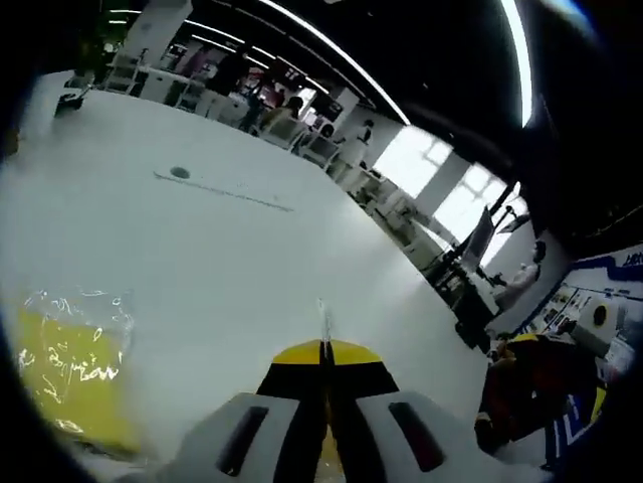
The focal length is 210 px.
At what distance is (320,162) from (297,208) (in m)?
2.85

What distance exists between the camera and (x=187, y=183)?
290 mm

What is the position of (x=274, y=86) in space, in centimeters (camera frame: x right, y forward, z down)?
(-78.7, 258.5, -240.0)

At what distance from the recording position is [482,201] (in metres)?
3.67

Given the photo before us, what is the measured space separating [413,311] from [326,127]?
2.94 meters

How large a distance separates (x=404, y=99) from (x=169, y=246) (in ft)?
17.60

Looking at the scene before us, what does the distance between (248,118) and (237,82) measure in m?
0.86

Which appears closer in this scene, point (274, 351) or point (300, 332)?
point (274, 351)

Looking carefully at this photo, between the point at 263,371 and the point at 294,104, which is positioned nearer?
the point at 263,371

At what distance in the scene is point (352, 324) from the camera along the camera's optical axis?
0.28 metres

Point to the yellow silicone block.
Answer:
(67, 378)

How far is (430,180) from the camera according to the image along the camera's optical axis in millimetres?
4515

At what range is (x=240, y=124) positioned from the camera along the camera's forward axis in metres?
2.58

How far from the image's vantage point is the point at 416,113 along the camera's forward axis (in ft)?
12.69

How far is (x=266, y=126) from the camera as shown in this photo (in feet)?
7.18

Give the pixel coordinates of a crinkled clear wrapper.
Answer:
(86, 312)

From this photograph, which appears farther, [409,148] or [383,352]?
[409,148]

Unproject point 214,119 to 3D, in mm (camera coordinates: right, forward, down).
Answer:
(-1370, 2047, -1505)

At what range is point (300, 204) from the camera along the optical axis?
1.678 feet
